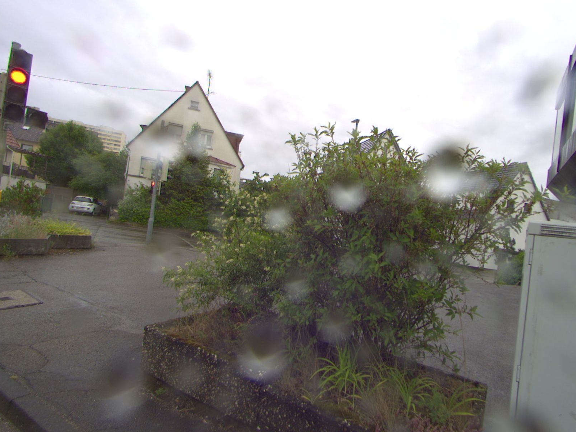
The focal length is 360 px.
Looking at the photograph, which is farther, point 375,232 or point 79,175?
point 79,175

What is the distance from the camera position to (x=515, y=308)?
7.00 metres

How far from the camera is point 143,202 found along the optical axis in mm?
24498

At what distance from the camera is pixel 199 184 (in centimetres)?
2575

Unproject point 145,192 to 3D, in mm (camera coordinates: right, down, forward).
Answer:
(-9760, -1571, 25125)

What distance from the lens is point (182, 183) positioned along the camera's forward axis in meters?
25.2

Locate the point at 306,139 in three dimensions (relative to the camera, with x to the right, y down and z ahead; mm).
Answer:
(143, -552, 2673)

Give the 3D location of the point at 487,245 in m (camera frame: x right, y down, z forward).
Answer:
(1.43, 0.20, 2.46)

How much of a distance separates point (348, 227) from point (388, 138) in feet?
2.07

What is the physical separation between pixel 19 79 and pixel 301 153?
5489 mm

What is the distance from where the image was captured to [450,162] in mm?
2473

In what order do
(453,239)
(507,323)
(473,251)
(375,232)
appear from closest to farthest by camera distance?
(375,232) < (473,251) < (453,239) < (507,323)

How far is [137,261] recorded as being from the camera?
8324 millimetres

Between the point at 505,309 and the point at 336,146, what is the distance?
630cm

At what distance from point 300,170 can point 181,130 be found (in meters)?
27.3

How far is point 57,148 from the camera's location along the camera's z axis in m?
37.7

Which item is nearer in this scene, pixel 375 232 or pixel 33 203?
pixel 375 232

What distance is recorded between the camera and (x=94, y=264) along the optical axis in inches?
294

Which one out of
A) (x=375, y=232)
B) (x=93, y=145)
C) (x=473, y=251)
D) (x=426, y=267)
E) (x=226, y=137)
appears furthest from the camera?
(x=93, y=145)

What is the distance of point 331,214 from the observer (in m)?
2.34

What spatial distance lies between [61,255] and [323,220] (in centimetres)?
759

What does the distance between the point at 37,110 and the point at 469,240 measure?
6.62m

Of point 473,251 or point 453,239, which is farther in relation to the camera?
point 453,239
